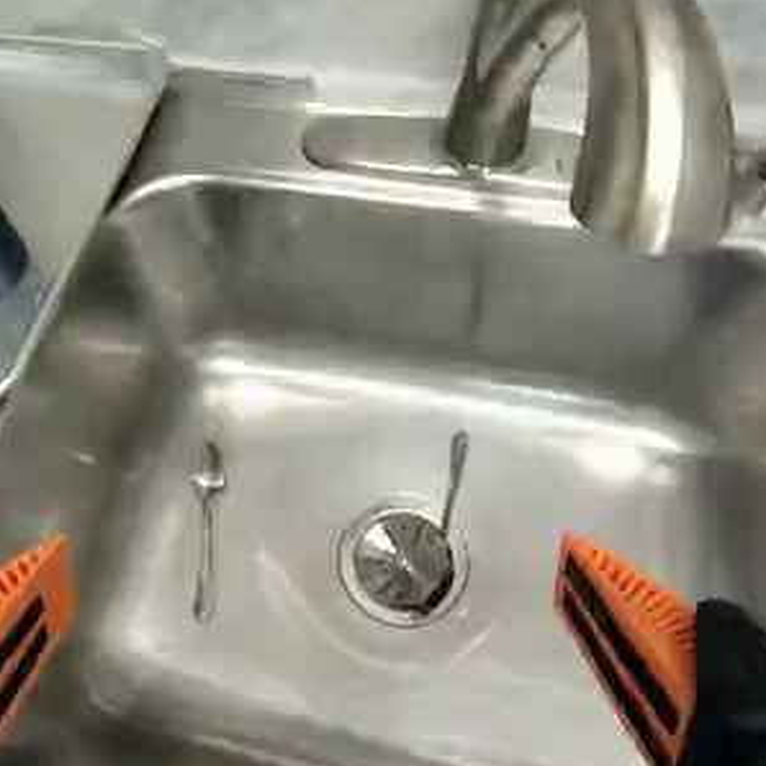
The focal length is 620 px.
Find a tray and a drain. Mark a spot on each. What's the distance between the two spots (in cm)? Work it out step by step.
Tray: pixel (47, 114), depth ≈ 50.5 cm
Drain: pixel (402, 566), depth ≈ 55.0 cm
Gap across the image ≈ 48.6 cm
Depth gap = 55.0 - 50.5 = 4.5 cm
Total distance = √(gap across the image² + depth gap²) = √(48.6² + 4.5²) = 48.8 cm
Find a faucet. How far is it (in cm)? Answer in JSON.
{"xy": [659, 181], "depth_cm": 19.5}
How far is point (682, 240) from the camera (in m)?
0.198
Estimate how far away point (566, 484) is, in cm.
56.2
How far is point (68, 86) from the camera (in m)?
0.515
